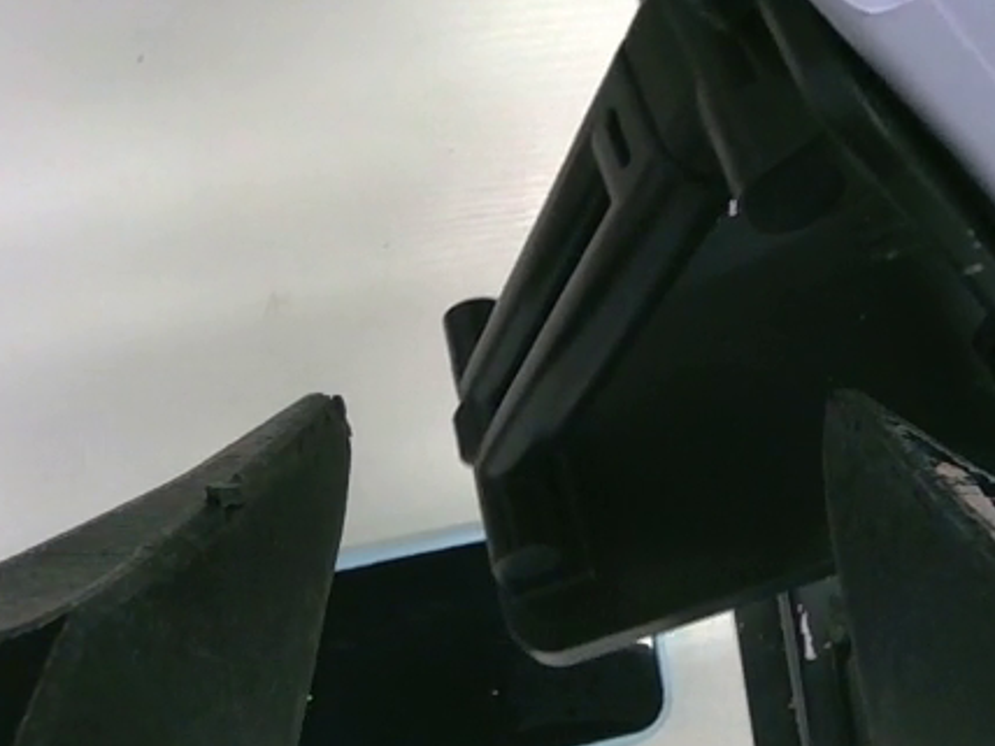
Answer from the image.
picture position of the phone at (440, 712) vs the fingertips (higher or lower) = lower
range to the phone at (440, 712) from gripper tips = 20.4 cm
